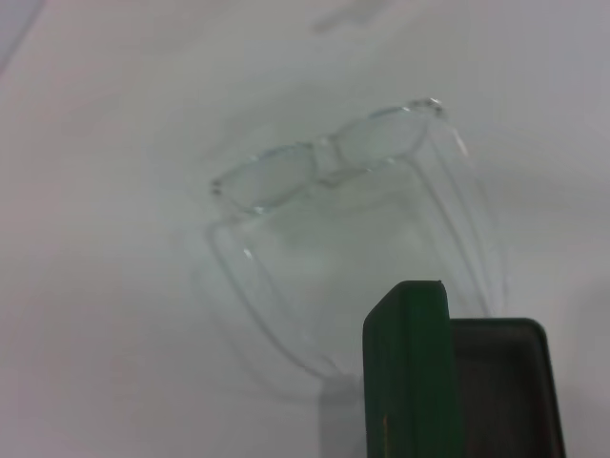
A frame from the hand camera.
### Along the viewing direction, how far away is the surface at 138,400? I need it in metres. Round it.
0.40 m

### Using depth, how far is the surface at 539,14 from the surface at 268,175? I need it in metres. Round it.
0.27 m

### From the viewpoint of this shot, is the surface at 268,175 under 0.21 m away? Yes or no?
No

